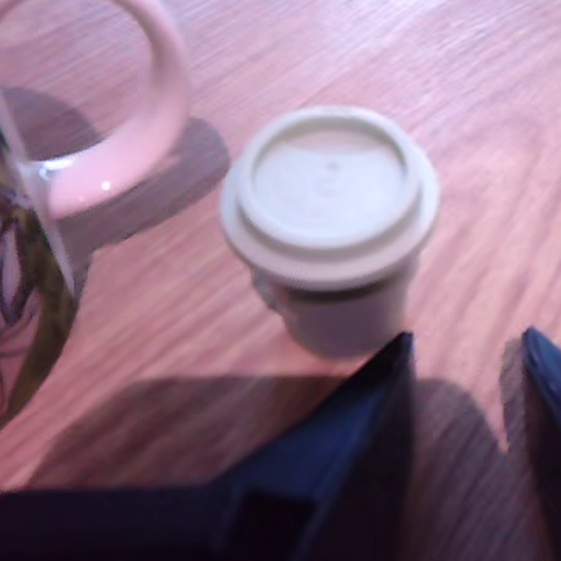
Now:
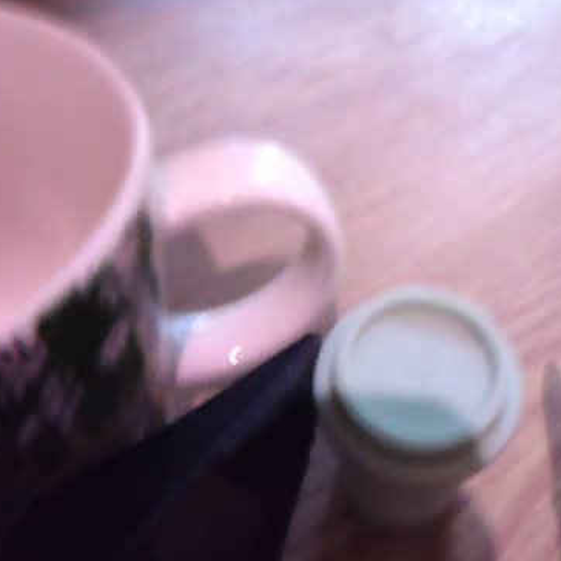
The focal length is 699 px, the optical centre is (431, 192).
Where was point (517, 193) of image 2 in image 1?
[401, 23]
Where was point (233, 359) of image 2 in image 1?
[106, 188]
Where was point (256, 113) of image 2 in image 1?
out of view
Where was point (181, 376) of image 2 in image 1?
[54, 206]
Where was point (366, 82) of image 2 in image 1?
out of view
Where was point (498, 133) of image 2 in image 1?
out of view
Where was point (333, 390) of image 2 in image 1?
moved
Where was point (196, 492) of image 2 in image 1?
on the gripper
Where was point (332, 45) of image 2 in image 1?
out of view
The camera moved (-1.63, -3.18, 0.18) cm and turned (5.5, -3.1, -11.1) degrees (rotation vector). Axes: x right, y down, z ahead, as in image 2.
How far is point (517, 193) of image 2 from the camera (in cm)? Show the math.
In image 1: (401, 23)
Lens distortion: small
Corrected for the turn = (401, 23) rotated by (-5.5, 3.1, 11.1) degrees = (465, 93)
Parallax in y = 93 - 193 = -100 px
Pixels from centre = 93 - 192 = -99 px
Depth = (focal length × move down - pixels from centre × move ahead) / parallax = (699 × (-3.18) - (-99) × 0.18) / (-100) = (-2222.82 - (-17.82)) / (-100) = -2205 / (-100) = 22.1 cm
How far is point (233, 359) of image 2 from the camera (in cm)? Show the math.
In image 1: (106, 188)
Lens distortion: small
Corrected for the turn = (106, 188) rotated by (-5.5, 3.1, 11.1) degrees = (151, 197)
Parallax in y = 197 - 359 = -162 px
Pixels from centre = 197 - 192 = 5 px
Depth = (focal length × move down - pixels from centre × move ahead) / parallax = (699 × (-3.18) - 5 × 0.18) / (-162) = (-2222.82 - 0.9) / (-162) = -2223.72 / (-162) = 13.7 cm
